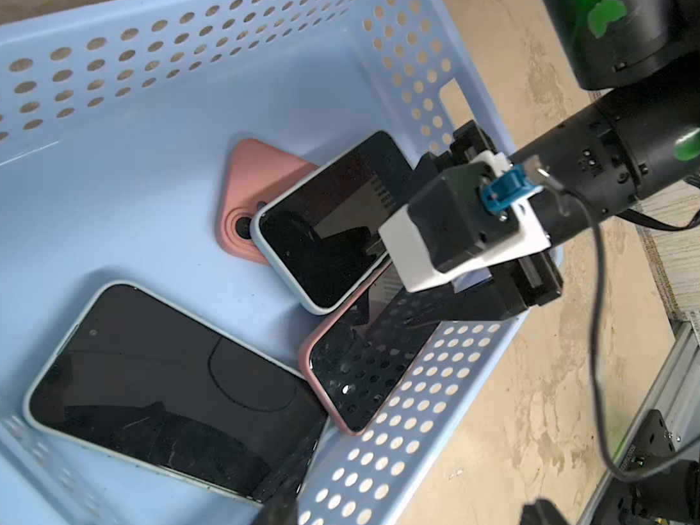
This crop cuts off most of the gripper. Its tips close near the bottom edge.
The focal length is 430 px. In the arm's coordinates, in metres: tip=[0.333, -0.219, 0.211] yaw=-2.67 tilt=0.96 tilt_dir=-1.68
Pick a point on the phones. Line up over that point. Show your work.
Phones: pixel (178, 383)
Spot straight below the gripper: (209, 458)
Offset right in the image ~ -0.020 m
Offset up in the image ~ 0.036 m
Image right, in the arm's axes = (cos(yaw), sin(yaw)) = (cos(-2.67), sin(-2.67)) = (-0.891, -0.454)
Image up, in the arm's axes = (-sin(yaw), cos(yaw)) = (0.454, -0.891)
Move = offset right * image right + offset up * image up = -0.020 * (-0.891, -0.454) + 0.036 * (0.454, -0.891) = (0.034, -0.023) m
New position = tip + move = (0.333, -0.219) + (0.034, -0.023) = (0.367, -0.242) m
Length of the move = sqrt(0.034**2 + (-0.023)**2) = 0.041 m
Lined up already (within 0.02 m)? 0.041 >= 0.02, so no
